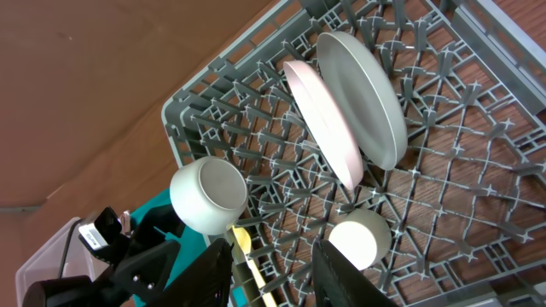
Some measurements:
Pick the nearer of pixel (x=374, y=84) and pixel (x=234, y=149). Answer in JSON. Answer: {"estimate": "pixel (x=374, y=84)"}
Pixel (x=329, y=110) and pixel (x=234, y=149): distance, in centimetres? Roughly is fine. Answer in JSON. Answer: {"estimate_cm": 30}
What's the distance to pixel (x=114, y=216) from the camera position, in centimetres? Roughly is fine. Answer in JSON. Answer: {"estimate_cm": 39}
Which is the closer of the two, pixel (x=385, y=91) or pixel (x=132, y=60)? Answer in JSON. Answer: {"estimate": "pixel (x=385, y=91)"}
